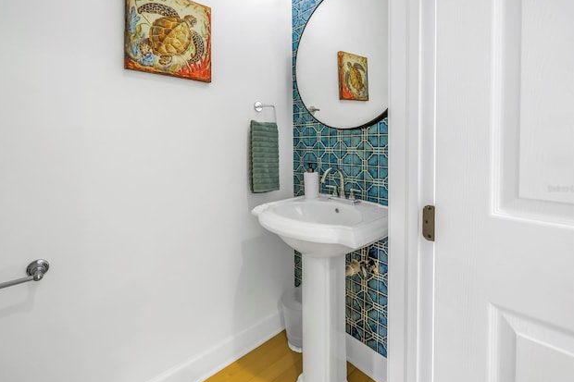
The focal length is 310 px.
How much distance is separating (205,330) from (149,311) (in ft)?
1.07

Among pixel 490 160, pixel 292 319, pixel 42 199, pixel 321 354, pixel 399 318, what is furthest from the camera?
pixel 292 319

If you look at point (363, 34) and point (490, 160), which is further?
point (363, 34)

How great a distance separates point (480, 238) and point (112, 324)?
135 cm

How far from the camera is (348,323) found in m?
1.70

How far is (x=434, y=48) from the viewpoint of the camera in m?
0.74

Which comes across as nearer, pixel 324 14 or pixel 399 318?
pixel 399 318

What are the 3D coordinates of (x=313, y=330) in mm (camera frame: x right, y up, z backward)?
(118, -623, -1381)

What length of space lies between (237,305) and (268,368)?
353 millimetres

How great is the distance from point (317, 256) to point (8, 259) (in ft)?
3.59

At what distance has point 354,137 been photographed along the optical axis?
1.55 meters

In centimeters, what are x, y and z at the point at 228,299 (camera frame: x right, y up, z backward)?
(-31, -57, -164)

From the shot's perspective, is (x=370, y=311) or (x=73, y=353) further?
(x=370, y=311)

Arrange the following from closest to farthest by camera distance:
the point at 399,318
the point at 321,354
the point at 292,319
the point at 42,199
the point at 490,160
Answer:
the point at 490,160 < the point at 399,318 < the point at 42,199 < the point at 321,354 < the point at 292,319

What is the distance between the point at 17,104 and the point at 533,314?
5.02ft

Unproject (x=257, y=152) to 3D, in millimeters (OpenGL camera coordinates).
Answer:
(-152, 203, -1608)

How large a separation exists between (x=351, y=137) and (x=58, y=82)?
1234mm

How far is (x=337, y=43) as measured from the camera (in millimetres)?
1559

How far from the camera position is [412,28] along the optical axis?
76 centimetres

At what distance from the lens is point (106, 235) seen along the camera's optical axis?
4.00 feet

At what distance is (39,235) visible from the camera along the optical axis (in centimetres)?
107

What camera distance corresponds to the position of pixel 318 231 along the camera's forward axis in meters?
1.09

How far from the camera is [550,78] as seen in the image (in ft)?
1.94
